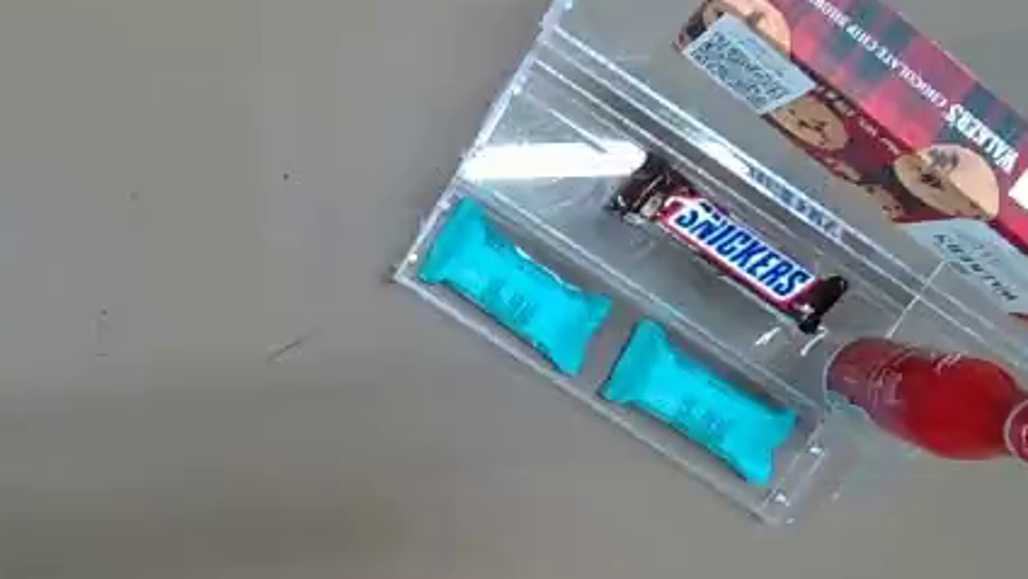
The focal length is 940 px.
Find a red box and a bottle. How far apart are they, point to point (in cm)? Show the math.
Red box: at (796, 39), depth ≈ 39.4 cm
Bottle: at (946, 403), depth ≈ 44.2 cm
Offset across the image ≈ 17.9 cm
Depth offset = 44.2 − 39.4 = 4.8 cm
Total distance = √(offset across the image² + depth offset²) = √(17.9² + 4.8²) = 18.5 cm
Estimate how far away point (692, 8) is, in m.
0.61
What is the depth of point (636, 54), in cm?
61.0
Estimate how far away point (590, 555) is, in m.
0.66
